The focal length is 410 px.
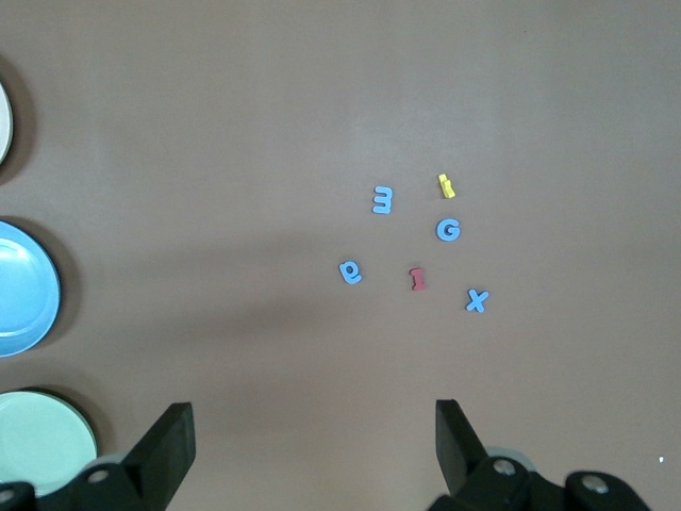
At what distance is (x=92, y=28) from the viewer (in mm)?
532

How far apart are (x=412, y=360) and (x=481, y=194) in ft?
0.856

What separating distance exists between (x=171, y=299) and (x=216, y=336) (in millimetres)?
84

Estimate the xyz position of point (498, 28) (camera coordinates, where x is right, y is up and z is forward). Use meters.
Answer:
(0.206, 0.303, 0.540)

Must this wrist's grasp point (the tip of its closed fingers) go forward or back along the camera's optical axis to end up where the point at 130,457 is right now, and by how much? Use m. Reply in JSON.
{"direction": "back", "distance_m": 0.049}

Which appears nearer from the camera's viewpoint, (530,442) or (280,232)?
(280,232)

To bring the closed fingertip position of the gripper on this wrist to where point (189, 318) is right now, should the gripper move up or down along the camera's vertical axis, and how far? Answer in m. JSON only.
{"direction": "down", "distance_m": 0.030}

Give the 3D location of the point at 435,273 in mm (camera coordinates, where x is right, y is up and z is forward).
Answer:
(134, -23, 593)

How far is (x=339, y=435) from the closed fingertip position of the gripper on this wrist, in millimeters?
515

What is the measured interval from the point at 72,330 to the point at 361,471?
1.587 ft

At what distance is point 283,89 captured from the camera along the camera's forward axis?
549 millimetres

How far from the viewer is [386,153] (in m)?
0.566

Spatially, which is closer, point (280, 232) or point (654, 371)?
point (280, 232)

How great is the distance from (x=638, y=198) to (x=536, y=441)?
393 mm

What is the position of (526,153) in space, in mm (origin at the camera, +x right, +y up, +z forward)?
(254, 143, 567)

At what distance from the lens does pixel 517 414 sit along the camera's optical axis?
0.629 m

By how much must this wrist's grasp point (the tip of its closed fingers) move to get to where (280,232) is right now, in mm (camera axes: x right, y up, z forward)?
(-77, 94, 416)

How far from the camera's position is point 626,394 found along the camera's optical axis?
2.056 feet

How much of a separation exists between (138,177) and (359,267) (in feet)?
1.082

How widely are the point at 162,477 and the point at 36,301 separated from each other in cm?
59.8

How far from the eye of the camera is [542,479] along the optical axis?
106 millimetres

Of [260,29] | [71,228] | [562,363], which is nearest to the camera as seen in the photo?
[260,29]

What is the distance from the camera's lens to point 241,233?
1.900 feet

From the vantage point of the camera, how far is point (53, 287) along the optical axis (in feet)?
1.877

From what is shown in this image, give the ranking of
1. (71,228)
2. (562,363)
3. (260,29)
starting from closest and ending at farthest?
(260,29)
(71,228)
(562,363)

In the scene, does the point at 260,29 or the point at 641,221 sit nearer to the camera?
the point at 260,29

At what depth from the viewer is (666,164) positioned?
571mm
